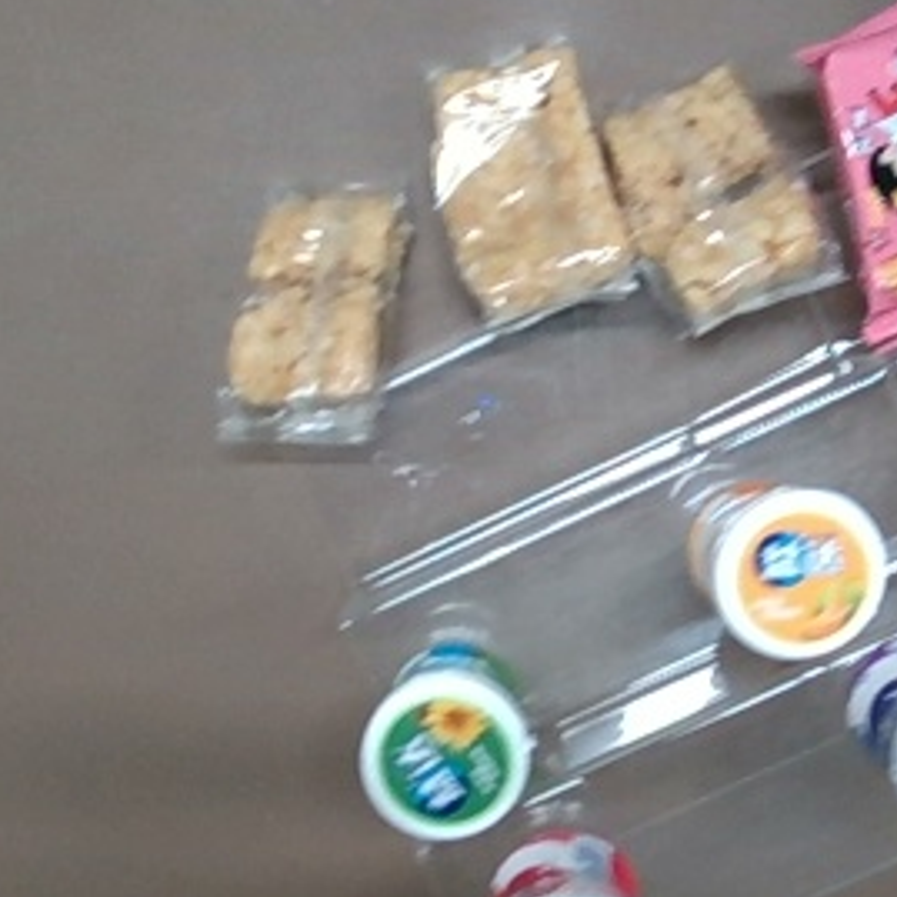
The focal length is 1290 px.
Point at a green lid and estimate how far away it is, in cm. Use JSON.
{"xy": [441, 758], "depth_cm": 42.5}
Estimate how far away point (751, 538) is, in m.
0.41
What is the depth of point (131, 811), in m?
0.61
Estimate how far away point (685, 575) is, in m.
0.58
